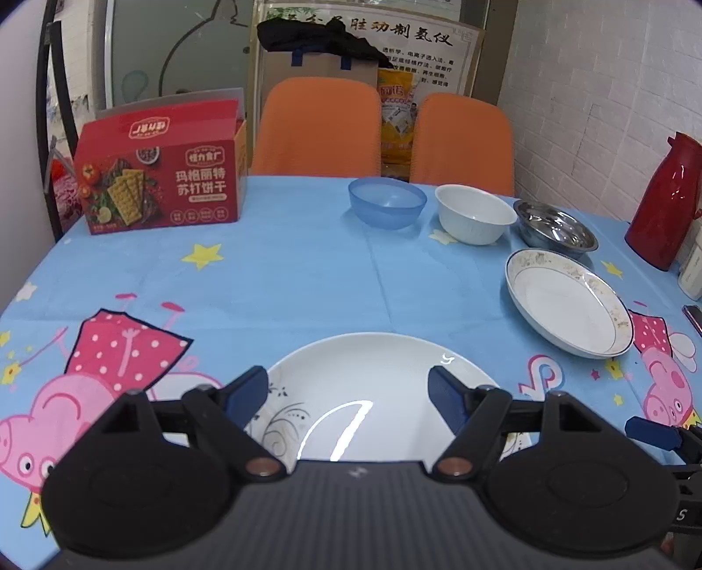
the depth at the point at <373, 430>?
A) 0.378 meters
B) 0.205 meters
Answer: B)
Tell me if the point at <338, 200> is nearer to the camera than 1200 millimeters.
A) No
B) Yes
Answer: B)
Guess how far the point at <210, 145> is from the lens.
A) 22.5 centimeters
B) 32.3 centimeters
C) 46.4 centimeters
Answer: B)
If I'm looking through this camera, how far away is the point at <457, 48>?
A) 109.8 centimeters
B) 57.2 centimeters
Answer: A)
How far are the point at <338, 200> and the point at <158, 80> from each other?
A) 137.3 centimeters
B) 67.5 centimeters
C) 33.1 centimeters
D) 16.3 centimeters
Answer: A)
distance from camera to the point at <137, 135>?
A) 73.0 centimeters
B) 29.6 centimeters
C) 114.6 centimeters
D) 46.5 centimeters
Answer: B)
